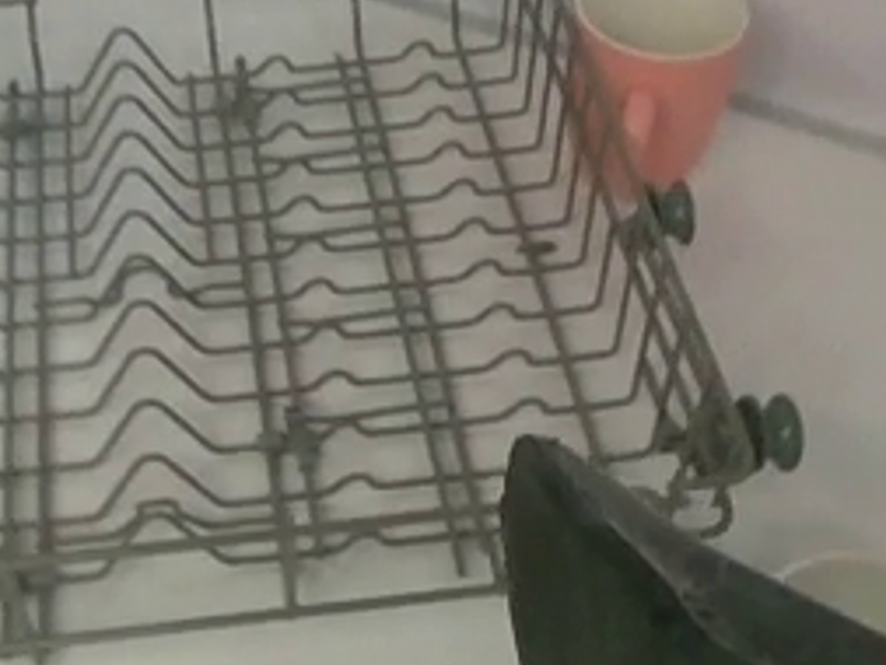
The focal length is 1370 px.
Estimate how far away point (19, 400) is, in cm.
63.6
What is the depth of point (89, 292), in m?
0.683
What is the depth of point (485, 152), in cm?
73.8
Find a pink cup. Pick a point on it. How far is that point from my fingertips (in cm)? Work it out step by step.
Where the fingertips would meet: pixel (232, 449), depth: about 14.9 cm
Pink cup: pixel (663, 22), depth: about 69.1 cm
Forward = object depth - fingertip depth = 69.1 - 14.9 = 54.2 cm
Right of the fingertips: about 21.1 cm
Down from the fingertips: about -15.4 cm
Distance = sqrt(forward^2 + right^2 + down^2) = sqrt(54.2^2 + 21.1^2 + (-15.4)^2) = 60.2 cm
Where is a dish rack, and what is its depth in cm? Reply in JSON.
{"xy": [204, 215], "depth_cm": 71.6}
